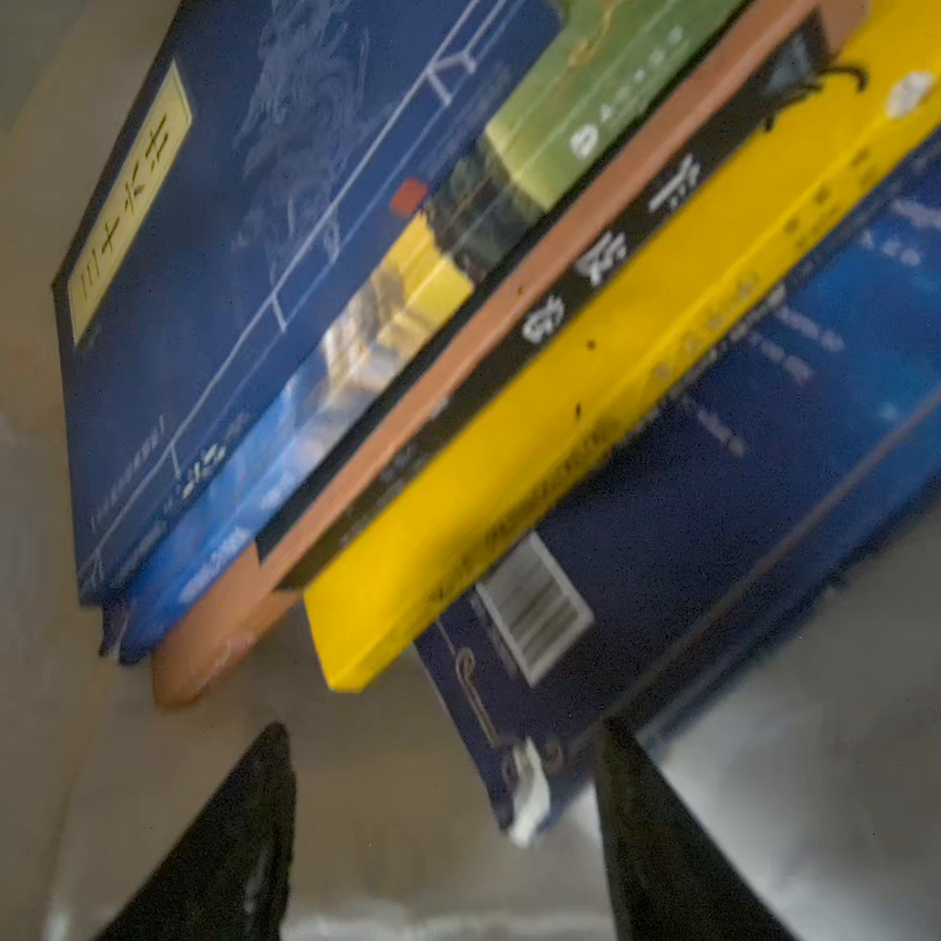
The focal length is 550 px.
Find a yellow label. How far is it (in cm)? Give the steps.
Position in the image: (168, 118)
Edge pixels: (71, 321), (184, 88)
Apparent size = √((184 − 71)² + (321 − 88)²) = 259 px
Real size ≈ 8.2 cm
Depth = focal length × real size / apparent size = 550 × 8.2 / 259 = 17.4 cm
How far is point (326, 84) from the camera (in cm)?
11.5
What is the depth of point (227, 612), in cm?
13.1
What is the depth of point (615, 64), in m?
0.081
